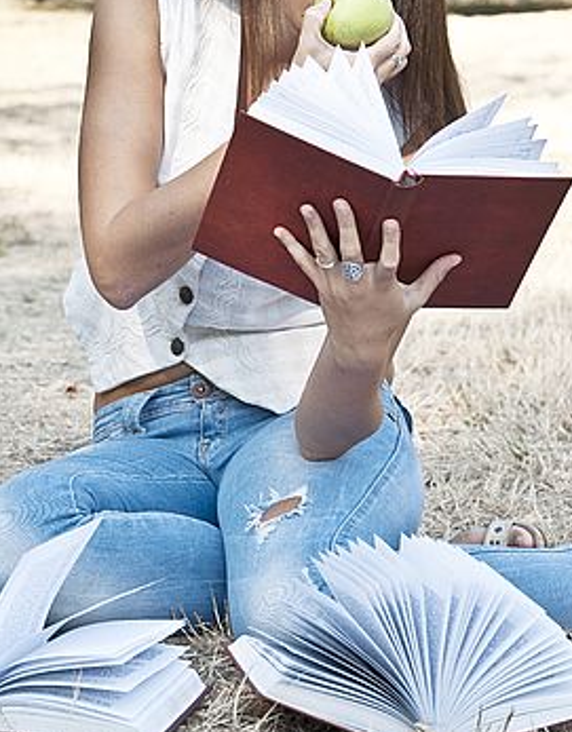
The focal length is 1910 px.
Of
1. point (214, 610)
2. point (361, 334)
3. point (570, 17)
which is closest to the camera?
point (361, 334)

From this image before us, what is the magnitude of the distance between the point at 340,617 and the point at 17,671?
46 cm

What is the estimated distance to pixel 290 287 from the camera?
272 centimetres

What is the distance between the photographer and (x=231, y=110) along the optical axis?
124 inches

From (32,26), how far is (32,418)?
14880 millimetres

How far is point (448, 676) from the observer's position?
8.53 ft

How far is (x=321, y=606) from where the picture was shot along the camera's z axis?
2643 mm

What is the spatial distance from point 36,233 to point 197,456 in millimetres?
4263

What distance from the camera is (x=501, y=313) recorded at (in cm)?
568

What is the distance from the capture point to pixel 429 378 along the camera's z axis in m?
4.93

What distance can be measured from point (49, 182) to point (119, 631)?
597cm

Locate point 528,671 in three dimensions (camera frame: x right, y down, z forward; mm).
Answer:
(338, 426, 2671)

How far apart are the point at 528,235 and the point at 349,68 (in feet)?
1.21

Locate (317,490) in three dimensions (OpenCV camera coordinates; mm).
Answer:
(48, 189, 2911)

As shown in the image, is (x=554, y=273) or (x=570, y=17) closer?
(x=554, y=273)

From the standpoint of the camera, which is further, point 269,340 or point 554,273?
point 554,273

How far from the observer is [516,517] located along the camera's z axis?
3.80 metres

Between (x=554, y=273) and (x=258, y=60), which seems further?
(x=554, y=273)

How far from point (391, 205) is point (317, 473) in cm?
58

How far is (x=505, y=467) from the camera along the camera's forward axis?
13.5ft

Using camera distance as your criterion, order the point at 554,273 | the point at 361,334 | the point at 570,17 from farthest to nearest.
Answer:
the point at 570,17
the point at 554,273
the point at 361,334

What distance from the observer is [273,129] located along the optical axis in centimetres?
244

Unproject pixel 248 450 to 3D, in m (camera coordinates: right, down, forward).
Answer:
(-0.06, 0.13, 3.06)
